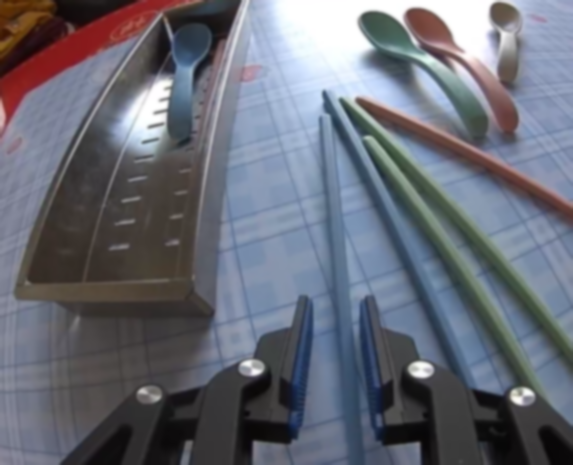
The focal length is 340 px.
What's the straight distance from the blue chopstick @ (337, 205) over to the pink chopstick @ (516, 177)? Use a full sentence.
As the crow flies, the blue chopstick @ (337, 205) to the pink chopstick @ (516, 177) is 9.8 cm.

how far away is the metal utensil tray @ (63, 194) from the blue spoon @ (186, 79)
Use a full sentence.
The segment joining the blue spoon @ (186, 79) and the metal utensil tray @ (63, 194) has a length of 12.4 cm.

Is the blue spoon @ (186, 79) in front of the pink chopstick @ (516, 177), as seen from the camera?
No.

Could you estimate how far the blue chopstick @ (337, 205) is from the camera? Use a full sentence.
The blue chopstick @ (337, 205) is at a depth of 15.8 cm.

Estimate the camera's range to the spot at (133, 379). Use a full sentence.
The distance from the camera to the spot at (133, 379) is 12.9 cm.

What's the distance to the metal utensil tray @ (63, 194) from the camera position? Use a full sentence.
Seen from the camera, the metal utensil tray @ (63, 194) lies at a depth of 14.9 cm.

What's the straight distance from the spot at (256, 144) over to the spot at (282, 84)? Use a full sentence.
The spot at (256, 144) and the spot at (282, 84) sit about 6.1 cm from each other.

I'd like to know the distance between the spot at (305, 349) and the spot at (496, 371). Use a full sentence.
The distance of the spot at (305, 349) from the spot at (496, 371) is about 7.9 cm.

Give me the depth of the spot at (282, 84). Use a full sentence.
The camera depth at the spot at (282, 84) is 22.0 cm.

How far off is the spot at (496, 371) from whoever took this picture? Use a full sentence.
Seen from the camera, the spot at (496, 371) lies at a depth of 10.6 cm.

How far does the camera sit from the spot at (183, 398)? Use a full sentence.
Measured from the camera, the spot at (183, 398) is 7.5 cm away.

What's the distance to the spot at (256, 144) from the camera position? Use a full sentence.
Relative to the camera, the spot at (256, 144) sits at a depth of 19.0 cm.

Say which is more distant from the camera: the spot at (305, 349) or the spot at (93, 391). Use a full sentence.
Between the spot at (305, 349) and the spot at (93, 391), the object deeper in the scene is the spot at (93, 391).

